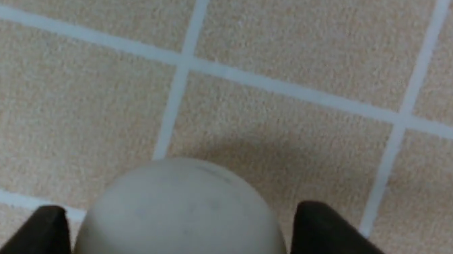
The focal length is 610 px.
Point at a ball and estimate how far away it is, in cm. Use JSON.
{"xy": [180, 248], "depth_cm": 9.8}
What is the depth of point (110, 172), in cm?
13.3
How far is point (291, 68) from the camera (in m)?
0.129
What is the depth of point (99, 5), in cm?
12.7
